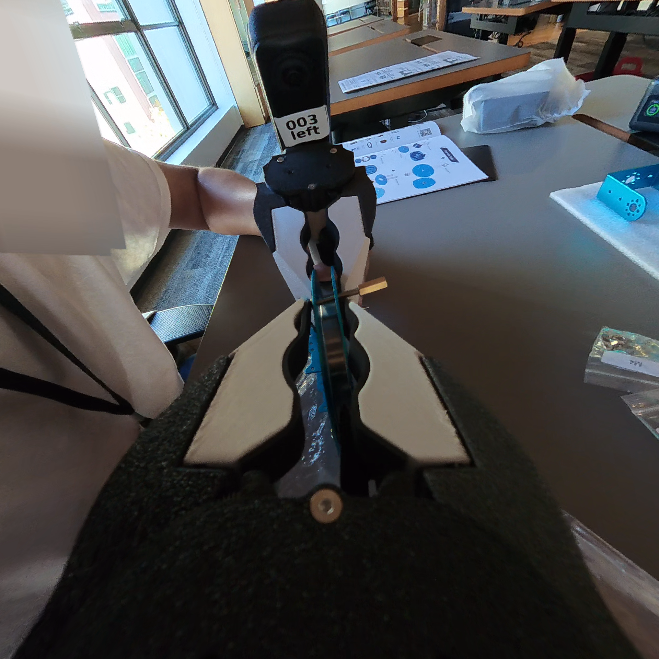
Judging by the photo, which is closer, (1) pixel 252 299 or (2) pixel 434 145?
(1) pixel 252 299

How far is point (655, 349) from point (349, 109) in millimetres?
1034

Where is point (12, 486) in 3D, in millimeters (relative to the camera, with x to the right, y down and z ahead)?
(-232, 115, 202)

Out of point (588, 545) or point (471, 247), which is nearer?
point (588, 545)

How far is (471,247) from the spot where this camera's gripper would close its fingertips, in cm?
24.6

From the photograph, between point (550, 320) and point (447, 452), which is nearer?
point (447, 452)

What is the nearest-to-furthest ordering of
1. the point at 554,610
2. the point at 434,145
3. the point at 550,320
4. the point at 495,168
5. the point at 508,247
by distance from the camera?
the point at 554,610, the point at 550,320, the point at 508,247, the point at 495,168, the point at 434,145

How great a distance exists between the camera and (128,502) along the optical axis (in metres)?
0.056

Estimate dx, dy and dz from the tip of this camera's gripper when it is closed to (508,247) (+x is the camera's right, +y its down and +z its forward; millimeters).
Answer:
(199, -75, 153)

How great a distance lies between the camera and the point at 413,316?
271 mm

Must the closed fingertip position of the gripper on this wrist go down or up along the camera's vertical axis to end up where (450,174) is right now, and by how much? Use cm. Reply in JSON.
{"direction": "up", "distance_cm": 22.7}

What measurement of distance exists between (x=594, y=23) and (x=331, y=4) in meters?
4.993

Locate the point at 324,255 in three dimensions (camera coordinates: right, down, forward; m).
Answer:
(-0.004, -0.066, 0.247)

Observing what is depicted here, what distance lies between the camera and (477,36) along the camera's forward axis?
2712 mm

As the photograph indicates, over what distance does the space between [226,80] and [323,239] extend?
5.021 m

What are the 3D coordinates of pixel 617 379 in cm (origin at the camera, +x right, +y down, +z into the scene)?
(20.1, 3.5, 19.3)

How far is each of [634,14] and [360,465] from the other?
7.211 ft

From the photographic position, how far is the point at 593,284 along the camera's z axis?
251mm

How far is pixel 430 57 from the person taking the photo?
106.0cm

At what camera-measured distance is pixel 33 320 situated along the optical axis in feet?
0.730

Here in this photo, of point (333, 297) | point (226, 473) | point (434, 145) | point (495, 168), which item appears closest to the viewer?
point (226, 473)

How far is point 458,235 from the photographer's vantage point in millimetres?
338

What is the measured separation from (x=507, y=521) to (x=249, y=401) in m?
0.064

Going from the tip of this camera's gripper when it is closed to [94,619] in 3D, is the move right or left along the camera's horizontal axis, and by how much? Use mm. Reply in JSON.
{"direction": "left", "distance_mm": 33}

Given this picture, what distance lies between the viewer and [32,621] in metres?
0.212

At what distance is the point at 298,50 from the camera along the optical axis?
157 millimetres

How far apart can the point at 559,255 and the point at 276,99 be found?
297mm
